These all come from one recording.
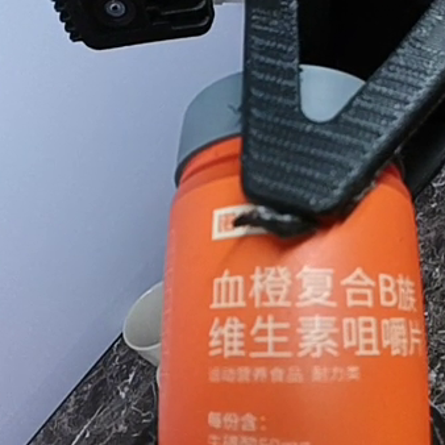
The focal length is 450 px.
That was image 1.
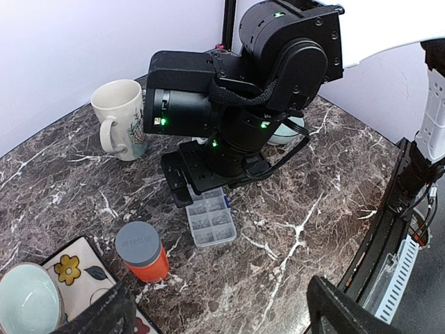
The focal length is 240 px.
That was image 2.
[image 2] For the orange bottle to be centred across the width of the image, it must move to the right.
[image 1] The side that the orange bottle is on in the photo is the right.
